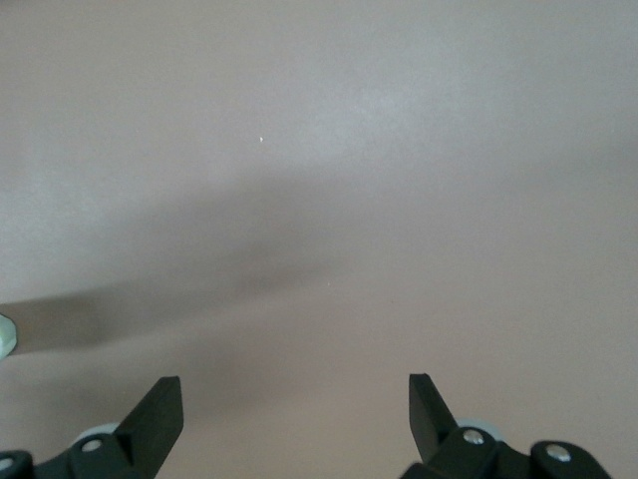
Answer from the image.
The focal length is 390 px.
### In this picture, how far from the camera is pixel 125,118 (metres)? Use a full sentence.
Seen from the camera, pixel 125,118 lies at a depth of 0.469 m.

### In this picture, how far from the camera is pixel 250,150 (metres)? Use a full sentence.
Seen from the camera, pixel 250,150 lies at a depth of 0.483 m.

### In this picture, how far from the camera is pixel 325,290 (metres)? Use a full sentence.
Seen from the camera, pixel 325,290 lies at a depth of 0.528 m.

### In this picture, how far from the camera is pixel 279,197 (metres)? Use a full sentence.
Seen from the camera, pixel 279,197 lies at a depth of 0.498 m.

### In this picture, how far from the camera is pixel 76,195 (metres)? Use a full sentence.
Seen from the camera, pixel 76,195 lies at a depth of 0.486 m.

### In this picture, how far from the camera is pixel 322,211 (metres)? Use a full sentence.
Seen from the camera, pixel 322,211 lies at a depth of 0.504 m.

